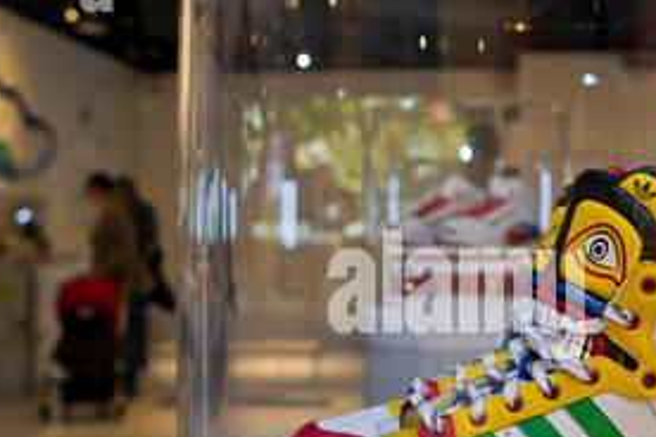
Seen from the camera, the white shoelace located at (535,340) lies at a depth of 921 mm.
